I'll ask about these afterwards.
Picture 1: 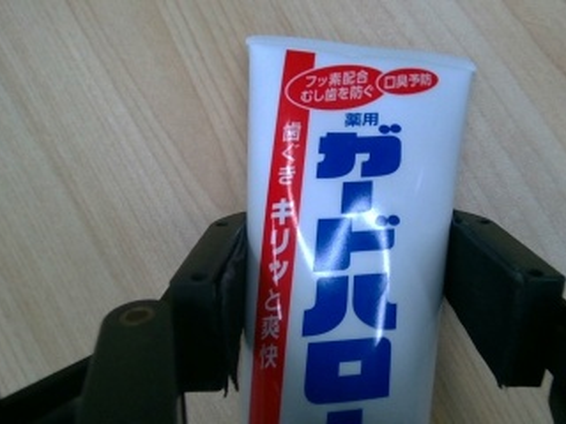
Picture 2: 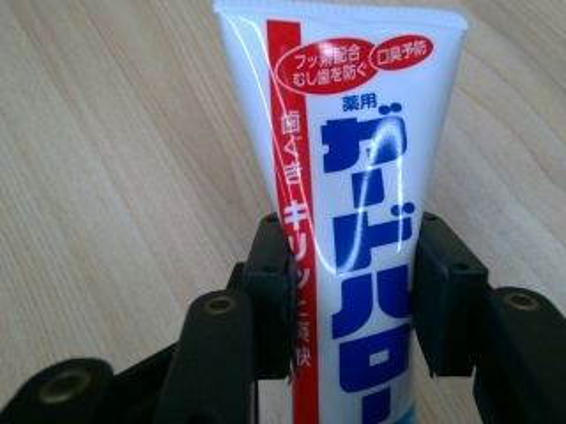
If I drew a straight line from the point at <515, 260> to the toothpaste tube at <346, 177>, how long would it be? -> Approximately 3.9 inches.
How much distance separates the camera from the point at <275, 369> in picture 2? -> Maybe 3.0 inches.
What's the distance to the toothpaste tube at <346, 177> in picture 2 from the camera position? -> Somewhere near 3.0 inches.
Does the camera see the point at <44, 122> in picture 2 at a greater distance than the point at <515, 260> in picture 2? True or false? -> true
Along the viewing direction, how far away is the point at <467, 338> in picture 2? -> About 2.8 inches.
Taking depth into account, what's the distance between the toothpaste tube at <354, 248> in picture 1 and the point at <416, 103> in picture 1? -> It's about 1.3 inches.
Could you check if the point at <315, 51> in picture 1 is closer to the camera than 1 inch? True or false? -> false
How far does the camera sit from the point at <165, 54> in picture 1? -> Looks like 4.5 inches.
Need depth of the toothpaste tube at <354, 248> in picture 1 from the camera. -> Roughly 2.9 inches.
